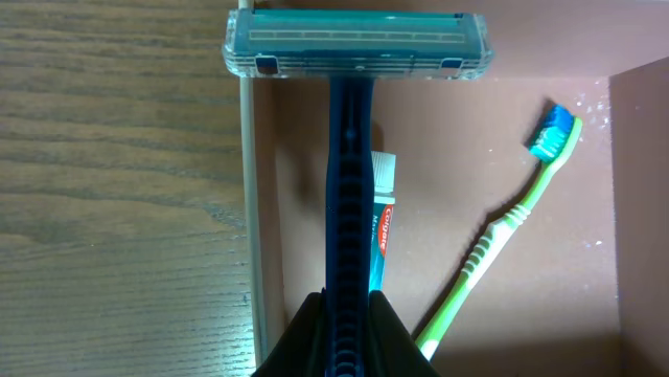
### how far away is the point at (285, 248) from the camera in this shot
Give it in cm. Digits only.
16.8

### how far away is the point at (86, 159) from the camera in this shot
Give it in cm. Digits only.
15.8

### how far away is the point at (302, 293) from the camera in this shot
Give it in cm. Digits only.
17.0

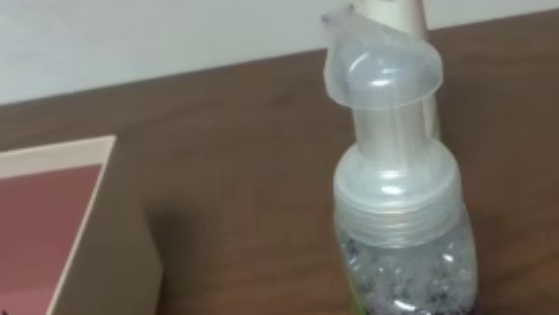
### how far away is the point at (456, 175) from the camera in this shot
Give it in cm. Digits only.
20.0

### how far away is the point at (167, 84) from the camera in this shot
Give it in cm. Digits only.
60.5

### how far away is the point at (37, 33) from the camera in this shot
Give it in cm. Digits only.
58.2

